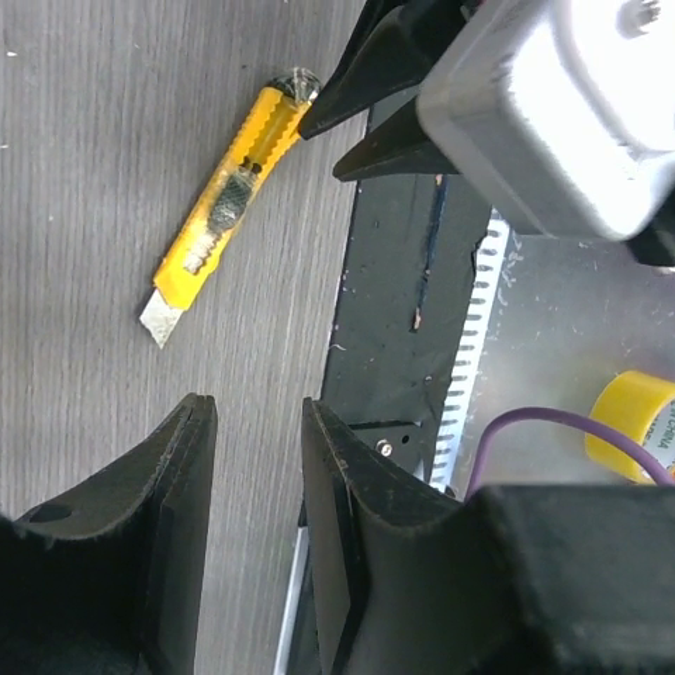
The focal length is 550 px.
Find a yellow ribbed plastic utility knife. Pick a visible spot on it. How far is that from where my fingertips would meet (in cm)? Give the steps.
Where the fingertips would meet: at (255, 408), depth ≈ 14.9 cm
Yellow ribbed plastic utility knife: at (269, 132), depth ≈ 26.0 cm
Ahead = object depth − fingertip depth = 26.0 − 14.9 = 11.1 cm
Right of the fingertips ≈ 0.4 cm
Down from the fingertips ≈ -11.6 cm
Straight-line distance = √(ahead² + right² + down²) = √(11.1² + 0.4² + (-11.6)²) = 16.1 cm
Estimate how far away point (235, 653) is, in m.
0.357
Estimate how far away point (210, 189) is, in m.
0.254
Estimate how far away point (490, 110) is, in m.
0.086
